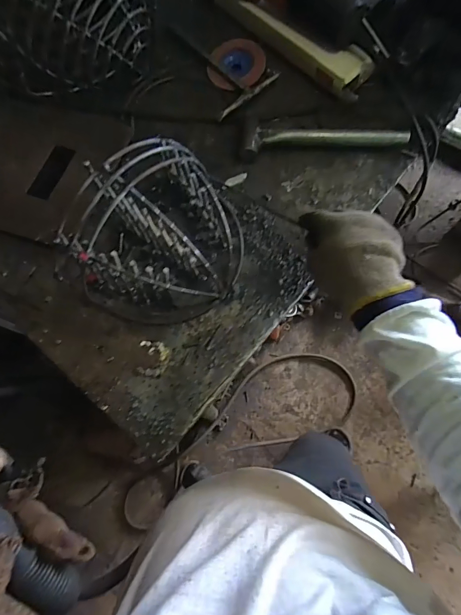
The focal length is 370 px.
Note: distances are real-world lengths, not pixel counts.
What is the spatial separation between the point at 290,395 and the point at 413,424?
98.8 centimetres

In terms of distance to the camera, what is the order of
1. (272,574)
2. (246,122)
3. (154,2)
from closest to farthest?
(272,574)
(246,122)
(154,2)

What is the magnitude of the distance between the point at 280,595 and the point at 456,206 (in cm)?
161.8

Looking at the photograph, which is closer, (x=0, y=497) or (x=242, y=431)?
(x=0, y=497)

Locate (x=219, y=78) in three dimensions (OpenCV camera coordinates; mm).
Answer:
(-18, -374, 600)

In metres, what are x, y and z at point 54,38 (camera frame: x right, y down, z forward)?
(-0.244, -0.373, 0.508)

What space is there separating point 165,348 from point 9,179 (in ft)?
1.164

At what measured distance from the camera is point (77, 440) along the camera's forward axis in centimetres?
129.3

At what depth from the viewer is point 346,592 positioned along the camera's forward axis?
0.256 meters

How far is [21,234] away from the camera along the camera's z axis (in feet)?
1.683

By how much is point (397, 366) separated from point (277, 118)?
0.435 meters

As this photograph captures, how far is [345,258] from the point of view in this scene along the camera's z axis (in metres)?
0.368

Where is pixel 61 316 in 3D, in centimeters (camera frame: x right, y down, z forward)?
(-22.1, 1.1, 47.9)

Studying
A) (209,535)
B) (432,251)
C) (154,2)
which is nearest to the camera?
(209,535)

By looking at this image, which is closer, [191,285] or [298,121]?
[191,285]

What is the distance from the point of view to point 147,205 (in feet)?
1.327

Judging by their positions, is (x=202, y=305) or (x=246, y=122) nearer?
(x=202, y=305)

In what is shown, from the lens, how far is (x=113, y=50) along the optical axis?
0.530 metres

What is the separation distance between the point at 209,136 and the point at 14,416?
1161 mm

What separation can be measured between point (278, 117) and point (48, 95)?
366mm

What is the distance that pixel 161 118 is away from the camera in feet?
1.921

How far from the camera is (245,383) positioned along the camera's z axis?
1320 mm

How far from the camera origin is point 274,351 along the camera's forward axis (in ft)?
4.408
